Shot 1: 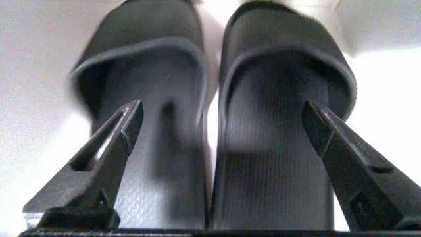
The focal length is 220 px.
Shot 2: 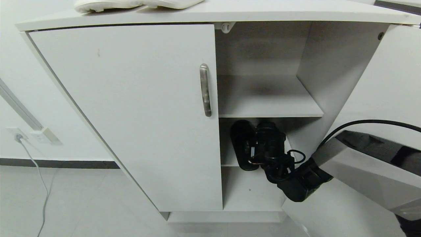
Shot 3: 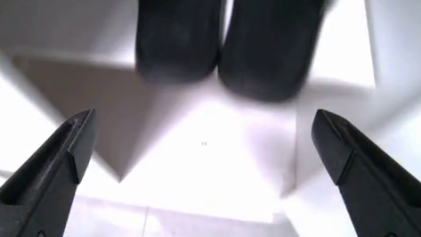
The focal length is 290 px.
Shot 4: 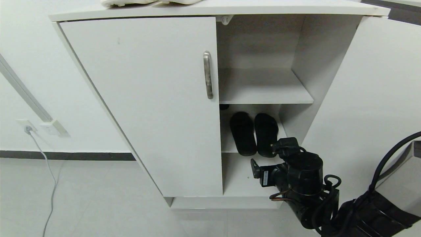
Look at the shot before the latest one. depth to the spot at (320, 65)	280 millimetres
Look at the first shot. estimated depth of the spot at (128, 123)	106 millimetres
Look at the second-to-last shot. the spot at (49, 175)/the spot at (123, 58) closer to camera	The spot at (49, 175)
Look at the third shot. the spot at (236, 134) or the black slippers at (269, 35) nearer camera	The black slippers at (269, 35)
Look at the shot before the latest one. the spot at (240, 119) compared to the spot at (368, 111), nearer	The spot at (368, 111)
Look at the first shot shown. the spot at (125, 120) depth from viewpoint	106 millimetres
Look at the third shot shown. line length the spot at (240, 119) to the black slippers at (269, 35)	246 millimetres
